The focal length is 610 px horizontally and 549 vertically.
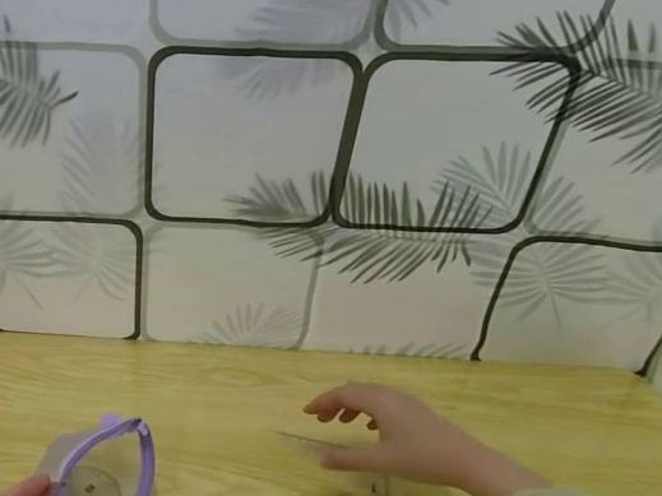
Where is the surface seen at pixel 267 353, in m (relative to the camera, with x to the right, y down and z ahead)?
(-0.074, 0.140, 0.745)

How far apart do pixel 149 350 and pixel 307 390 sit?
18.8 centimetres

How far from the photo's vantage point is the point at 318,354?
76.6cm

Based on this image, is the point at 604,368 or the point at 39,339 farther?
the point at 604,368

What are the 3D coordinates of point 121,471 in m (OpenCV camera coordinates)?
(-0.178, 0.220, 0.511)

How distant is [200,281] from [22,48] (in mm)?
327

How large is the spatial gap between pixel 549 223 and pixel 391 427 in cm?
31.7

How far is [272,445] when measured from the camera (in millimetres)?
605

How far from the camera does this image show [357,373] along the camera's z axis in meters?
0.756

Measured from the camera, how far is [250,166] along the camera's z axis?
0.613m

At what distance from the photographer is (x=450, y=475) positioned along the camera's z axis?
0.504m

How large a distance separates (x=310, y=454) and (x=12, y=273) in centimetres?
37.6

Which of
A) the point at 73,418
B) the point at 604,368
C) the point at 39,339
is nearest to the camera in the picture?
the point at 73,418

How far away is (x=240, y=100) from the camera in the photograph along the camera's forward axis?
0.574 meters

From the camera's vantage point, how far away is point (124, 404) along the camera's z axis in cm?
61.0

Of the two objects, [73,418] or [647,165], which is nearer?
[73,418]

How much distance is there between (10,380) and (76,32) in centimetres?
40.5

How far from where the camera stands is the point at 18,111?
52.4cm

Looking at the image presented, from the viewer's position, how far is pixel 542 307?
0.780 metres

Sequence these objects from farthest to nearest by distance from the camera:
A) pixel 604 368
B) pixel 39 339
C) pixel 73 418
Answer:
pixel 604 368 → pixel 39 339 → pixel 73 418

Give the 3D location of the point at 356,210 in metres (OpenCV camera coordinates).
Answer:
(0.024, -0.043, 0.668)

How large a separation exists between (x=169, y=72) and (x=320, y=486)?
439 millimetres
